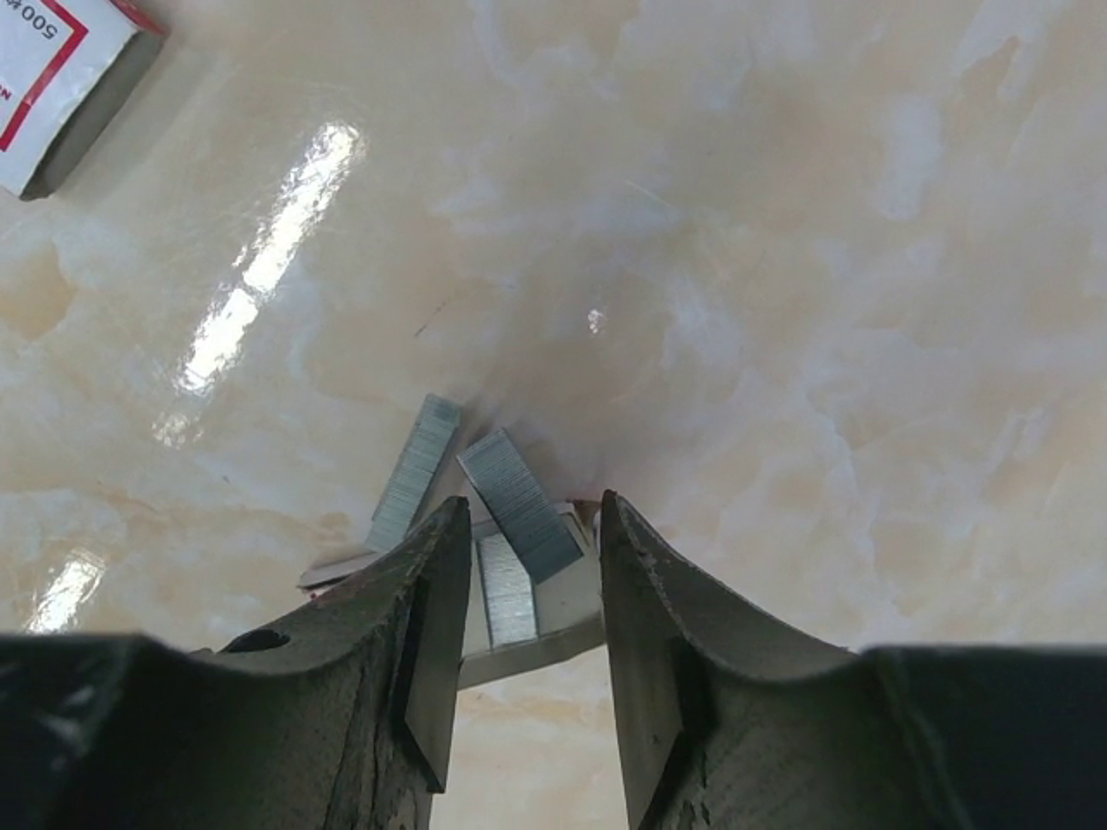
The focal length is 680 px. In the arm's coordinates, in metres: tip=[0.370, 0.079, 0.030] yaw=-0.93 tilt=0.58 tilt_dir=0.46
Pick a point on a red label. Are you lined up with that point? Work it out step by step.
Red label: pixel (63, 71)
Going straight down, the gripper lands at: (536, 512)
Offset right in the image ≈ -0.081 m
Offset up in the image ≈ 0.085 m
Image right, in the arm's axes = (cos(yaw), sin(yaw)) = (cos(-0.93), sin(-0.93)) = (0.598, -0.802)
Image up, in the arm's axes = (-sin(yaw), cos(yaw)) = (0.802, 0.598)
Move = offset right × image right + offset up × image up = -0.081 × (0.598, -0.802) + 0.085 × (0.802, 0.598) = (0.020, 0.116) m
New position = tip + move = (0.370, 0.079) + (0.020, 0.116) = (0.390, 0.195) m
Length of the move = √(0.020² + 0.116²) = 0.118 m
Lined up (within 0.02 m)? 0.118 ≥ 0.02, so no
